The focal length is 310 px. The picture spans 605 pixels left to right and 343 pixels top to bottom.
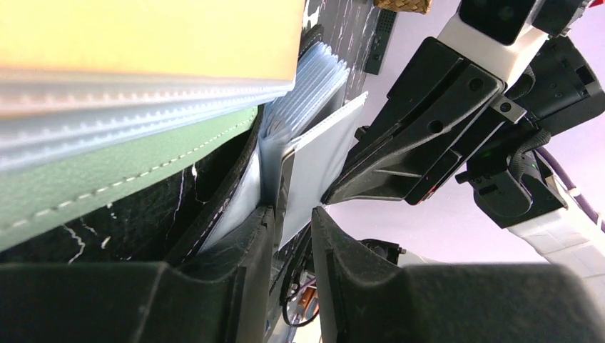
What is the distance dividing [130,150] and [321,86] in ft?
0.304

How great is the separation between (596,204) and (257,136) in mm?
784

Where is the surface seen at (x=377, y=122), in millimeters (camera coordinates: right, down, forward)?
(52, -34, 200)

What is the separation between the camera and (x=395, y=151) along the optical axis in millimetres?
190

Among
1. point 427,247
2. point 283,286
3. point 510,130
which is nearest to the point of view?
point 510,130

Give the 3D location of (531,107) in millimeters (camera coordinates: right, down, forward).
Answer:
(179, -51, 233)

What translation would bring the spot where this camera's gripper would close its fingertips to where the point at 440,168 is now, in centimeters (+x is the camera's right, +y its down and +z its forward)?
(10.5, -2.2, 7.0)

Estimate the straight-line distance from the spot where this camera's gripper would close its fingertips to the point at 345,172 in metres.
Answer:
0.054

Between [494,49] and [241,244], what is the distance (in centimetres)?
19.2

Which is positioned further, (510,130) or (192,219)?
(510,130)

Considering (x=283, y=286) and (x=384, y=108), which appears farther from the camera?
(x=283, y=286)

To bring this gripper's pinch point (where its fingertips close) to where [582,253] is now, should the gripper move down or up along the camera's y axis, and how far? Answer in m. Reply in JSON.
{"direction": "down", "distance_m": 0.060}

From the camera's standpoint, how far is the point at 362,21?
36.4cm

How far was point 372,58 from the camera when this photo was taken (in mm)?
553

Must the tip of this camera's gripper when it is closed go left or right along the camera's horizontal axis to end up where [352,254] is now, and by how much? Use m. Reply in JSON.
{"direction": "right", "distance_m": 0.018}

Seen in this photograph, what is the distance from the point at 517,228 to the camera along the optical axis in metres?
0.297

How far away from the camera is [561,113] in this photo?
0.233 metres

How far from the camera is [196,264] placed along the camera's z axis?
0.255 feet

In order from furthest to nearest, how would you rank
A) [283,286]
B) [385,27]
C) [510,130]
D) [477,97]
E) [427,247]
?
[427,247] > [385,27] > [283,286] > [510,130] > [477,97]

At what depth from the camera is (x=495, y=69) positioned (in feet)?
0.612

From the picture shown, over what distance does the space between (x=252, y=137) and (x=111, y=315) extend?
3.63 inches

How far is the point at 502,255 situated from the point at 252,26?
0.831 metres

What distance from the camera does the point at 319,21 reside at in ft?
0.631

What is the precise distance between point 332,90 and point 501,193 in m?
0.214

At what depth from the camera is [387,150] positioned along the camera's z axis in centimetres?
19.0

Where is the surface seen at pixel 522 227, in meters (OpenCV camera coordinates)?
(0.219, 0.051, 0.296)
